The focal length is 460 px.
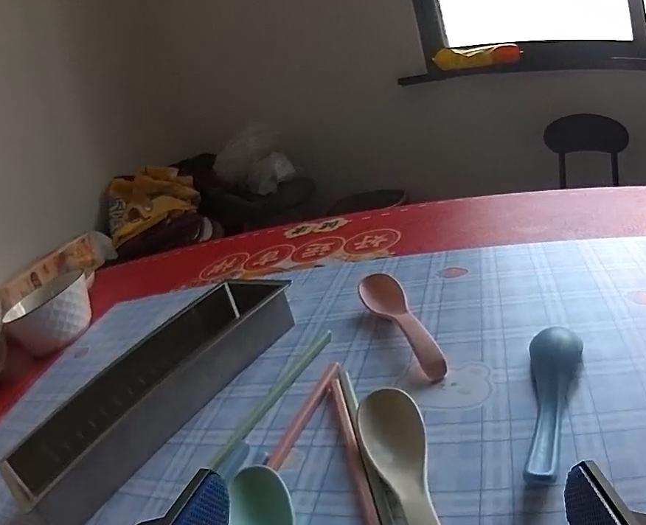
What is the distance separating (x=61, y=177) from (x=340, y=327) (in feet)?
3.29

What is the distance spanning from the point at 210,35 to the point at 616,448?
1.56 meters

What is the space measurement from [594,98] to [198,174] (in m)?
1.16

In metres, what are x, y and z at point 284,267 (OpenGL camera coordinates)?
(-0.048, -0.005, -0.571)

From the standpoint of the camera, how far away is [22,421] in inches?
15.90

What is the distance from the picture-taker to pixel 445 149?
4.284 feet

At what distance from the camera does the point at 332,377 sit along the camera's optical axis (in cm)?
31.5

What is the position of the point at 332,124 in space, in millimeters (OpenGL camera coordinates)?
(18, 430, -1380)

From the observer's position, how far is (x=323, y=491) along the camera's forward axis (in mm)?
222

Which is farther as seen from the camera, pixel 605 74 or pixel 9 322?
pixel 605 74

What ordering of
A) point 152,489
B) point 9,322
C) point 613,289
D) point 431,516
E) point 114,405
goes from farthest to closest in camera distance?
point 9,322 > point 114,405 > point 613,289 > point 152,489 > point 431,516

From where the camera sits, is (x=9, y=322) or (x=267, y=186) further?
(x=267, y=186)

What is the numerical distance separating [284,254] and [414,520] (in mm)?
475

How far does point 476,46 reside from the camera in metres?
1.28

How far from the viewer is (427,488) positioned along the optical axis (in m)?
0.18

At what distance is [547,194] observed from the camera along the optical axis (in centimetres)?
59.0

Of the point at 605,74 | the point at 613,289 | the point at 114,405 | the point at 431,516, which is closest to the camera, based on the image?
the point at 431,516

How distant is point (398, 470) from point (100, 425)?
10.47 inches

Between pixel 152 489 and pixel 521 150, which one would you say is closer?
pixel 152 489

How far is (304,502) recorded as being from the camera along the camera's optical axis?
218mm

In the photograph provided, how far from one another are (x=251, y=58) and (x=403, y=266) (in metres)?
1.17

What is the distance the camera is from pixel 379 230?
0.60 metres

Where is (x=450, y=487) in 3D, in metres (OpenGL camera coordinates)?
(0.062, -0.110, -0.199)
